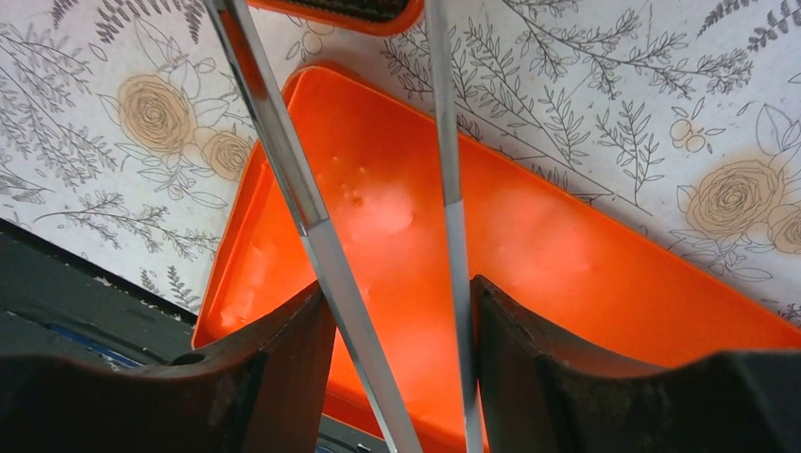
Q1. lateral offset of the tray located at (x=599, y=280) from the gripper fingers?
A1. Right 10.8 centimeters

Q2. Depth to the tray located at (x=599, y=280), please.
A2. 22.4 centimeters

